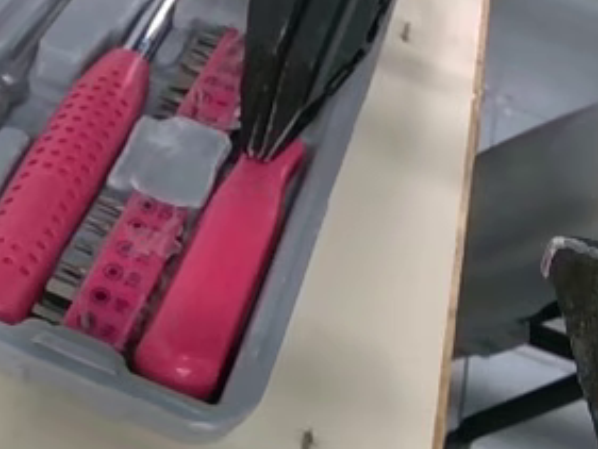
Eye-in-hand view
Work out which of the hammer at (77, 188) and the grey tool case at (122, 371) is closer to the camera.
The grey tool case sits closer.

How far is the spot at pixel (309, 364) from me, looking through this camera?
The depth is 223 mm.

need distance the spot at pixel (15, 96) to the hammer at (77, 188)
The distance is about 42 mm.

